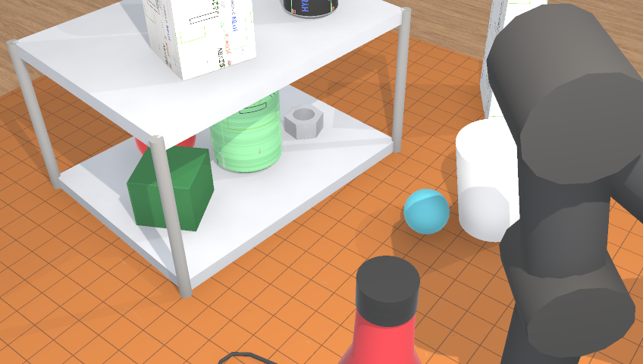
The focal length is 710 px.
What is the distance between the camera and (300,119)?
0.810 m

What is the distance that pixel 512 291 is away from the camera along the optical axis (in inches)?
15.44

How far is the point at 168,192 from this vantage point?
551mm

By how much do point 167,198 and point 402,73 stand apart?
295 millimetres

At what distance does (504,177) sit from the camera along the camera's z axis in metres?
0.613

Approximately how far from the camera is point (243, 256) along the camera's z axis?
0.667 metres

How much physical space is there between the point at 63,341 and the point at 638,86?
1.626 feet

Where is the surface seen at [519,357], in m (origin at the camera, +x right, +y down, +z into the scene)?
(0.115, 0.102, 0.412)

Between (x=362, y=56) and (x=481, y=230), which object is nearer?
(x=481, y=230)

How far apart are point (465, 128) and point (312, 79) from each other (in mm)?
302

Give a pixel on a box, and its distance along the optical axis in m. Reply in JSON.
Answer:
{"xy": [185, 184], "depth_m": 0.644}

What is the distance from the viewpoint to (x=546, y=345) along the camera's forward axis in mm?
374

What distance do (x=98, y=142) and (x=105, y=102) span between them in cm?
26.2

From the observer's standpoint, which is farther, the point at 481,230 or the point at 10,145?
the point at 10,145

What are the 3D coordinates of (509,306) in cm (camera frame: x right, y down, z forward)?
(16.4, 10.9, 61.6)

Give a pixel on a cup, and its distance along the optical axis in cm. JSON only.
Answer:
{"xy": [485, 187], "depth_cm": 62.9}

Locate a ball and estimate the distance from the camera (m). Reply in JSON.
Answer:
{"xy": [426, 211], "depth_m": 0.659}

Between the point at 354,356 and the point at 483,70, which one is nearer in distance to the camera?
the point at 354,356

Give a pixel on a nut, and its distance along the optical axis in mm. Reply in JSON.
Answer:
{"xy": [303, 121], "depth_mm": 780}

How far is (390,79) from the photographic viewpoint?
91.3cm

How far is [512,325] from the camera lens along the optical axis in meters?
0.411
